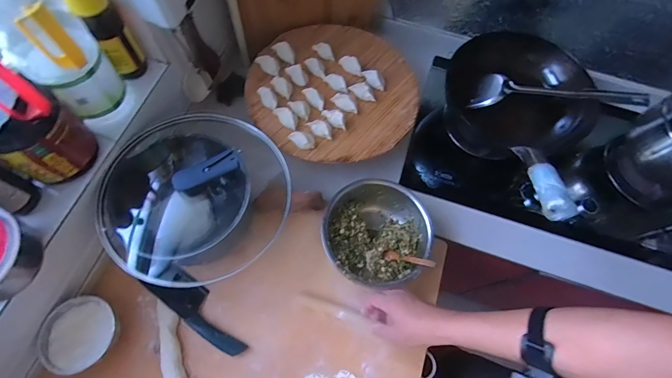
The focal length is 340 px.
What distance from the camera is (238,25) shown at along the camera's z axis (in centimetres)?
80.2

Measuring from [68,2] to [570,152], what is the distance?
1.308 metres

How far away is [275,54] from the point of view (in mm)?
792

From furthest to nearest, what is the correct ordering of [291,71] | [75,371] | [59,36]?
1. [291,71]
2. [75,371]
3. [59,36]

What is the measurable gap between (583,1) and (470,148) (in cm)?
40.5

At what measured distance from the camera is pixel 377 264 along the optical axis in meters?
0.658

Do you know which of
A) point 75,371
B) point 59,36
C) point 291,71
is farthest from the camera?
point 291,71

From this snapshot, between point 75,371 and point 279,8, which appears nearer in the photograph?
point 75,371

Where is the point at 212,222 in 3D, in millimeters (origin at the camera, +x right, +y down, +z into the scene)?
(-253, 69, 698)

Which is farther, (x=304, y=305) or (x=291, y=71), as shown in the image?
(x=291, y=71)

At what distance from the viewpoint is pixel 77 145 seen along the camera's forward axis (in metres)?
0.539

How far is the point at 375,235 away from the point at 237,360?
35.1 centimetres

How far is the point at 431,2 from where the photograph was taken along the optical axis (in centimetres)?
88.5

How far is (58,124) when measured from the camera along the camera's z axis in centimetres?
49.4

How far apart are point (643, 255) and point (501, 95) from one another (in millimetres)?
499

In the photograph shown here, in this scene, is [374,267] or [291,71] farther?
[291,71]

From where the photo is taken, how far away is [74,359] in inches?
22.27

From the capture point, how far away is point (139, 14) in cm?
58.5

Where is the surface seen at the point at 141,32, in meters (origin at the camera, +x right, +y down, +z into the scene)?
(-0.356, -0.286, 0.623)

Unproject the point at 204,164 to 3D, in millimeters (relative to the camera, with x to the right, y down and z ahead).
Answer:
(-218, -40, 563)

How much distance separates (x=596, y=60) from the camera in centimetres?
87.7

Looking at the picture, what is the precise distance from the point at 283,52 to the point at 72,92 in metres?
0.418

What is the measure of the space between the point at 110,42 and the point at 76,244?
371 millimetres
